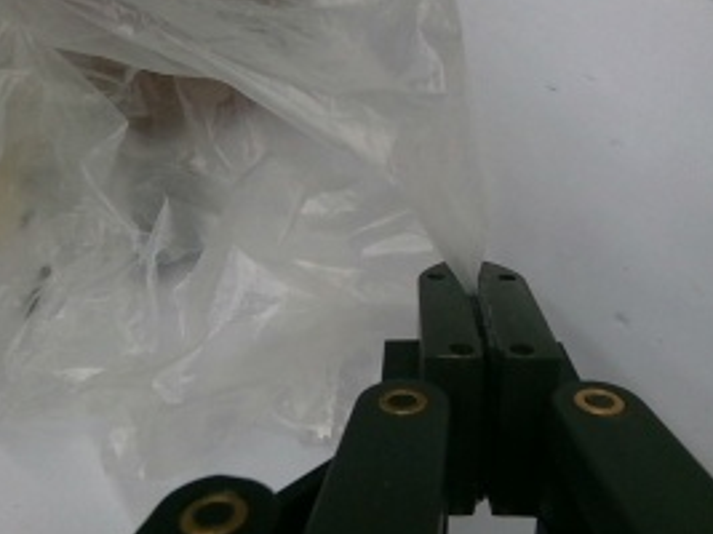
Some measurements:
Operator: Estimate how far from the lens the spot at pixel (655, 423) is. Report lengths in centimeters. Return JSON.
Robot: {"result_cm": 6.3}
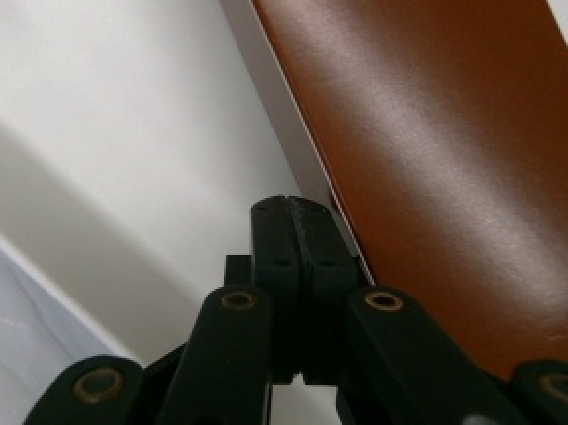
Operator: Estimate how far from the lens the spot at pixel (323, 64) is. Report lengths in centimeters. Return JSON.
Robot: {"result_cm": 8.7}
